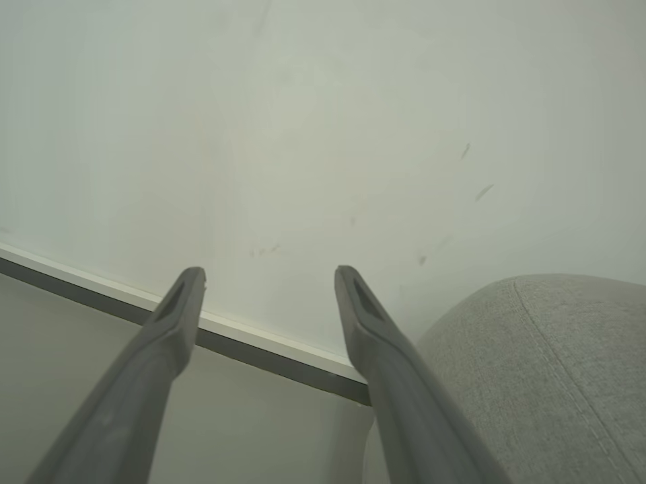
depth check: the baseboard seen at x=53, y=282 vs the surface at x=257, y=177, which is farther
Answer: It's the baseboard seen at x=53, y=282.
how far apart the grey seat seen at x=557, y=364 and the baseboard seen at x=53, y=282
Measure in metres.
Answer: The distance is about 0.704m.
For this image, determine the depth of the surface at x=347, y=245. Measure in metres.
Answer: 0.419m.
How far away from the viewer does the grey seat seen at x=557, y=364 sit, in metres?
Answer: Its depth is about 0.171m.
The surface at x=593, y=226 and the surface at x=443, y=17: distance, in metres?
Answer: Around 0.260m, point to point.
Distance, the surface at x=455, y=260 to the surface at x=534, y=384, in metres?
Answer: 0.244m
